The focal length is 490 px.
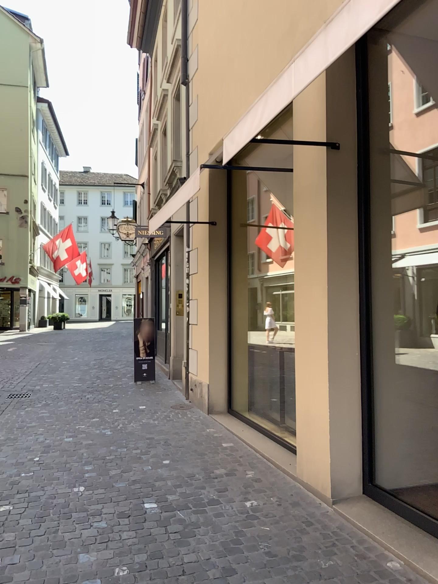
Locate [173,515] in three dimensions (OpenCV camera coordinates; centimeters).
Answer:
(-32, 155, 337)

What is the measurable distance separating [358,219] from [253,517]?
2245 millimetres

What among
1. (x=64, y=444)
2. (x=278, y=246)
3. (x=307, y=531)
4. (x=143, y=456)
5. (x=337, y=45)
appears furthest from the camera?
(x=64, y=444)

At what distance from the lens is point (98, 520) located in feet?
10.9

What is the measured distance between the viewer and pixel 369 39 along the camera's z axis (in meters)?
3.62

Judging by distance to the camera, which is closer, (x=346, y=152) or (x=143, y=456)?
(x=346, y=152)

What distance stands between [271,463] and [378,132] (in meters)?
2.89

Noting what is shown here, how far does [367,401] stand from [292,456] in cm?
100

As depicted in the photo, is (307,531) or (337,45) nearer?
(337,45)

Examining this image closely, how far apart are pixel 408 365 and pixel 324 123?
194 centimetres

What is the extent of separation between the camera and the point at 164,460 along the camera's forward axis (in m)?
4.47

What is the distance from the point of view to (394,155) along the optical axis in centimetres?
386

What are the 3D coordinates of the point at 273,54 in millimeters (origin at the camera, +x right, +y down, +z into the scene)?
(509, -2228, 4617)

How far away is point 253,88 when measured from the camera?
4695mm

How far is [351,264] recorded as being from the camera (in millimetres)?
3572

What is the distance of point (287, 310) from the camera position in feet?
13.6

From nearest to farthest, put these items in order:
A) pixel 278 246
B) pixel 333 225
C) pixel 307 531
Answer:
1. pixel 307 531
2. pixel 333 225
3. pixel 278 246

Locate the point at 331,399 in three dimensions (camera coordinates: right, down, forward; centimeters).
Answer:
(79, 78, 350)

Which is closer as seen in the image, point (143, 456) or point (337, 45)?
point (337, 45)

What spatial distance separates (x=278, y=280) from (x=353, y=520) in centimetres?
194

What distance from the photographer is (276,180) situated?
425 centimetres

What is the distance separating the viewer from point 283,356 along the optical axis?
449 cm

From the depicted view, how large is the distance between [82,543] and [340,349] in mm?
2118
